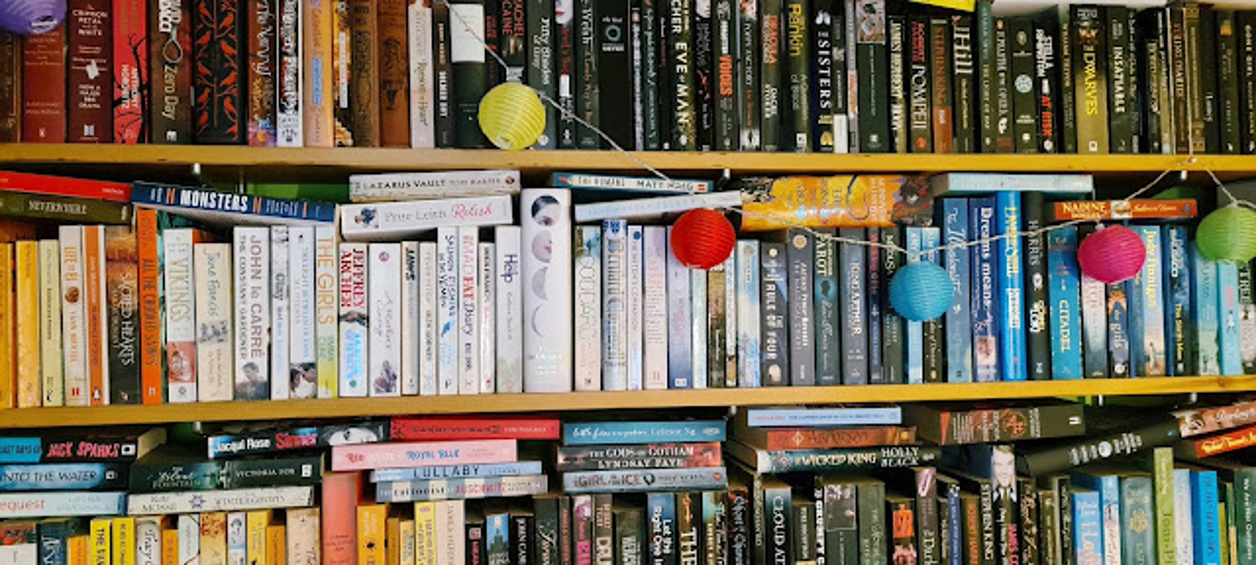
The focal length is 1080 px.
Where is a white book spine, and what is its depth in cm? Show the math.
Location: (546, 289)
Opposite edges: (546, 189), (548, 391)
Span in pixels = √((548 - 546)² + (391 - 189)²) = 202 px
Actual span ≈ 24.1 cm
Depth = focal length · actual span / span in pixels = 1080 · 24.1 / 202 = 128.9 cm
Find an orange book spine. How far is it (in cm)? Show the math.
Location: (150, 307)
Opposite edges: (146, 208), (152, 403)
Span in pixels = √((152 - 146)² + (403 - 208)²) = 195 px
Actual span ≈ 22.3 cm
Depth = focal length · actual span / span in pixels = 1080 · 22.3 / 195 = 123.5 cm
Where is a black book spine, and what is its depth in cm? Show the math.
Location: (1037, 289)
Opposite edges: (1033, 193), (1041, 379)
Span in pixels = √((1041 - 1033)² + (379 - 193)²) = 186 px
Actual span ≈ 23.6 cm
Depth = focal length · actual span / span in pixels = 1080 · 23.6 / 186 = 137.0 cm
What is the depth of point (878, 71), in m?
1.346
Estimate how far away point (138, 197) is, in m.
1.231
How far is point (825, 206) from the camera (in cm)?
134.2
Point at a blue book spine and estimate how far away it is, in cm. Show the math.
Location: (1011, 287)
Opposite edges: (1007, 193), (1013, 379)
Span in pixels = √((1013 - 1007)² + (379 - 193)²) = 186 px
Actual span ≈ 23.5 cm
Depth = focal length · actual span / span in pixels = 1080 · 23.5 / 186 = 136.5 cm
